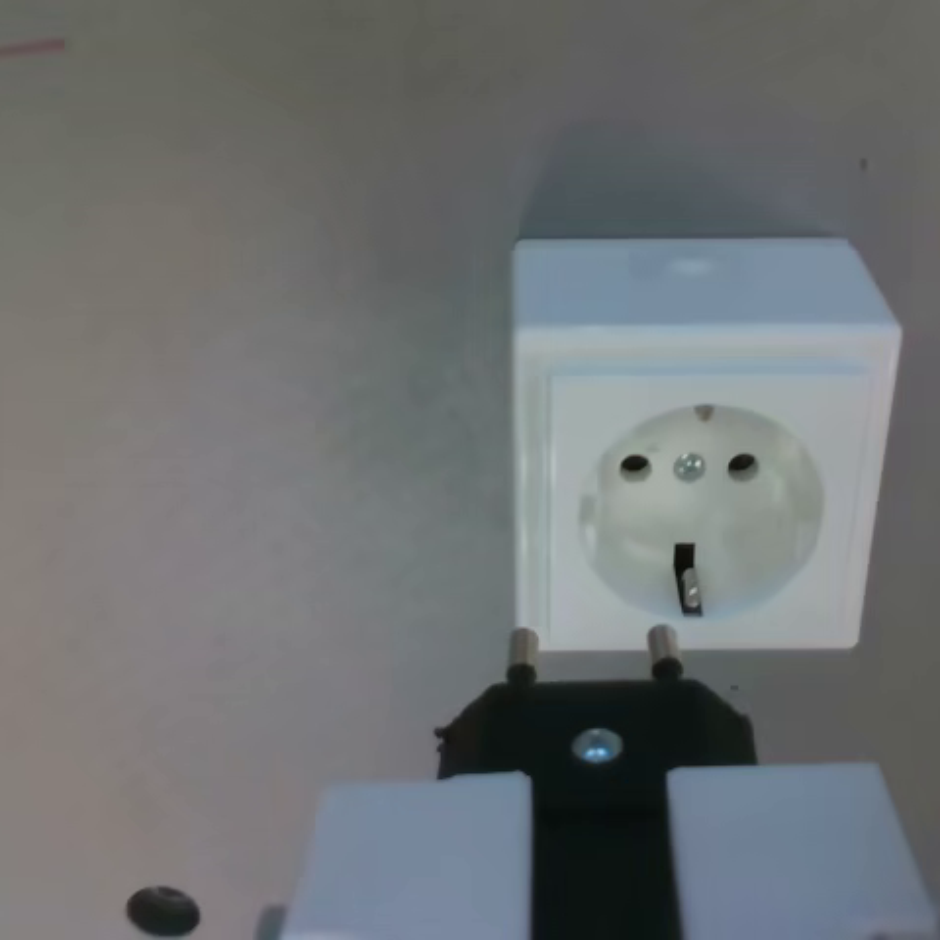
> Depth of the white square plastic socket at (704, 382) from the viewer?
0.184 m
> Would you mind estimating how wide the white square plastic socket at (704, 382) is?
0.059 m
